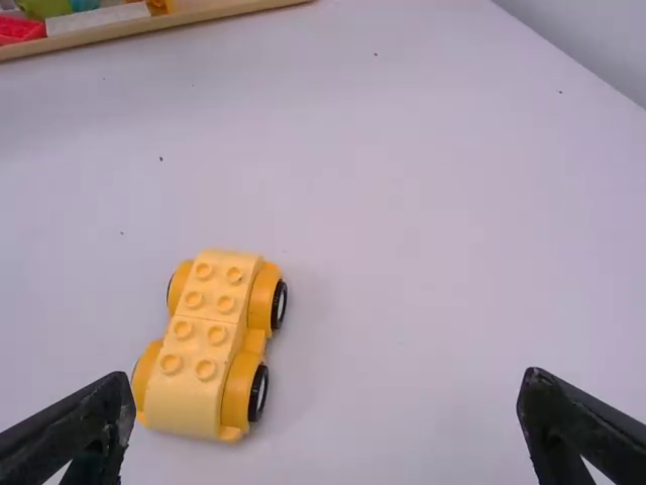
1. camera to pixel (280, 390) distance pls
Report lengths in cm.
20.7 centimeters
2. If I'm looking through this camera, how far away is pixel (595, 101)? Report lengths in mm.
352 millimeters
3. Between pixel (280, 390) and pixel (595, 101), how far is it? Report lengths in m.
0.367 meters
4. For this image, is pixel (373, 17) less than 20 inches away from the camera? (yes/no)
yes
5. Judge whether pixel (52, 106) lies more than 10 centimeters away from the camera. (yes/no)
yes
